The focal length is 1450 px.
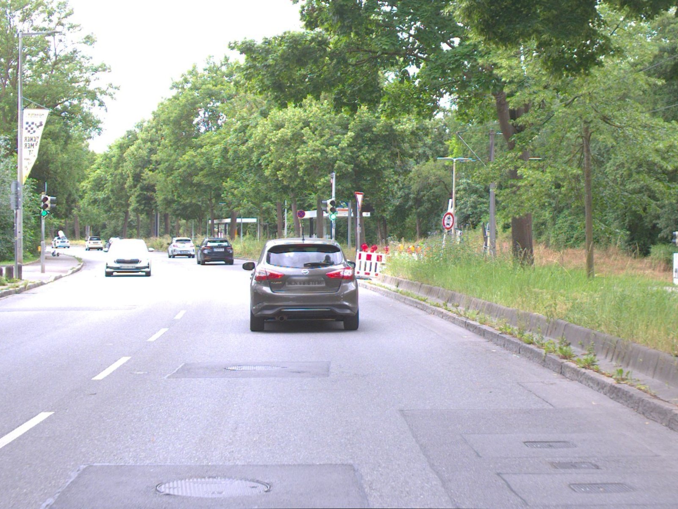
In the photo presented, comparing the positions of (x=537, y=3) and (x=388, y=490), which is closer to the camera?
(x=388, y=490)

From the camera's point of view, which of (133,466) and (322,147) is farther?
(322,147)

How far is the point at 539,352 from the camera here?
59.0 ft

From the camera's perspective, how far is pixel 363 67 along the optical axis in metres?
34.2

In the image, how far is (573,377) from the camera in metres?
15.9

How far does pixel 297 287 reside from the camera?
22.4m

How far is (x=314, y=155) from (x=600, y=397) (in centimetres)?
4861

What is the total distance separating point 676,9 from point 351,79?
16556 millimetres

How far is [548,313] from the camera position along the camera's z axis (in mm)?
20855

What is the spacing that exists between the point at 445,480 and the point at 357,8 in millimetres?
23548

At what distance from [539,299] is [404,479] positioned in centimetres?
1269

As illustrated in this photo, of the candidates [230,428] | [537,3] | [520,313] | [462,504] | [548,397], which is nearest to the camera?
[462,504]

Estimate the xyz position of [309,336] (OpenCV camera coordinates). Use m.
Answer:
(-0.47, 1.27, 22.86)

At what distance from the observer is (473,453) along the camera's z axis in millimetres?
10244

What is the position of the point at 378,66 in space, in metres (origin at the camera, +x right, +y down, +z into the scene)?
(0.95, -4.50, 35.01)

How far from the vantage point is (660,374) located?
13790 mm

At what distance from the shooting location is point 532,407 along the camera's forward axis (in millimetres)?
13174

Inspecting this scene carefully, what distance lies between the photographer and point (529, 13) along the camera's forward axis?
18254 mm

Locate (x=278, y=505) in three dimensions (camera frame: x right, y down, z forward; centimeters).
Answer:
(-34, 140, 819)

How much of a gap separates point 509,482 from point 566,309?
37.7 ft

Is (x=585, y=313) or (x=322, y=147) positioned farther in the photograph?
(x=322, y=147)

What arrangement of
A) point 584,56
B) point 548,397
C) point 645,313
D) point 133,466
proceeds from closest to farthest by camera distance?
point 133,466 → point 548,397 → point 645,313 → point 584,56

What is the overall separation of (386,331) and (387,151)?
3914cm
